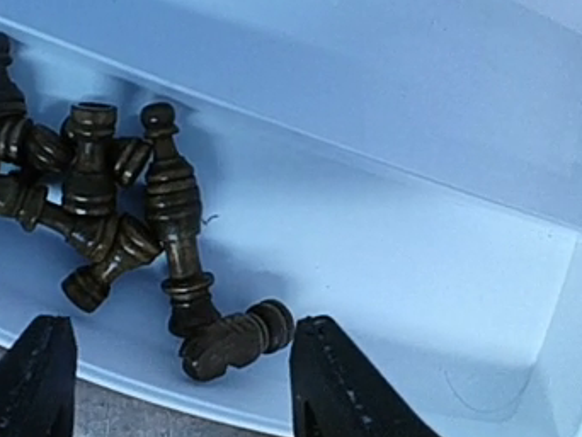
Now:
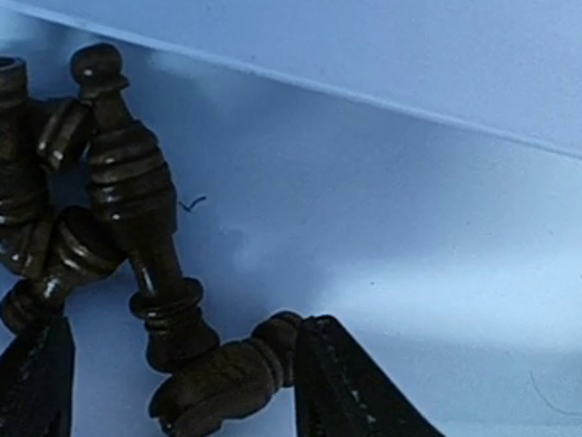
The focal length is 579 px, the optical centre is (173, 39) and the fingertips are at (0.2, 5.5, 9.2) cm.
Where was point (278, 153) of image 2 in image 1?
[271, 188]
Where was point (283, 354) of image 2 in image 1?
[270, 324]
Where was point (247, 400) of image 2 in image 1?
[245, 351]
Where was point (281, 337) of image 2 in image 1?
[270, 314]
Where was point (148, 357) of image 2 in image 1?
[170, 325]
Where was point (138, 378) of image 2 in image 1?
[161, 343]
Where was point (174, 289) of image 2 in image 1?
[195, 276]
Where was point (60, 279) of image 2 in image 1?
[118, 262]
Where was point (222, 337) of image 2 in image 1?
[223, 313]
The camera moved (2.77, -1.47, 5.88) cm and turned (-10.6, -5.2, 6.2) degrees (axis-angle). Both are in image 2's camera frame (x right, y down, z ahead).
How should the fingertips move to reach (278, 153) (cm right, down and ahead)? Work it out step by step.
Match in image 1: (271, 188)
Lens distortion: small
Without the rotation = (271, 188) rotated by (10.6, 5.2, -6.2) degrees = (332, 66)
Disparity in y = 66 − 153 = -87 px
Pixels from centre = 66 − 39 = 27 px
Depth = (focal length × move down − pixels from centre × move ahead) ÷ disparity = (579 × (-1.47) − 27 × 5.88) ÷ (-87) = (-851.13 − 158.76) ÷ (-87) = -1009.89 ÷ (-87) = 11.6 cm
Right of the camera = (x − centre x) × depth ÷ focal length = (278 − 173) × 11.6 ÷ 579 = 2.1 cm
Down from the camera = (y − centre y) × depth ÷ focal length = (153 − 39) × 11.6 ÷ 579 = 2.3 cm
Offset = (right, down, depth) − fingertips = (2.1, 2.3, 11.6) − (0.2, 5.5, 9.2) = (1.9, -3.2, 2.4) cm
Would the fingertips close on that exact spot? no
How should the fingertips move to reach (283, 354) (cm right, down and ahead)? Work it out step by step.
Match in image 1: (270, 324)
Lens distortion: noticeable, but triangulation still works here
Without the rotation = (270, 324) rotated by (10.6, 5.2, -6.2) degrees = (340, 191)
Disparity in y = 191 − 354 = -163 px
Pixels from centre = 191 − 39 = 152 px
Depth = (focal length × move down − pixels from centre × move ahead) ÷ disparity = (579 × (-1.47) − 152 × 5.88) ÷ (-163) = (-851.13 − 893.76) ÷ (-163) = -1744.89 ÷ (-163) = 10.7 cm
Right of the camera ≈ 2.3 cm
Down from the camera ≈ 6.6 cm
Offset = (right, down, depth) − fingertips = (2.3, 6.6, 10.7) − (0.2, 5.5, 9.2) = (2.1, 1.1, 1.5) cm
Would the fingertips close on that exact spot? maybe
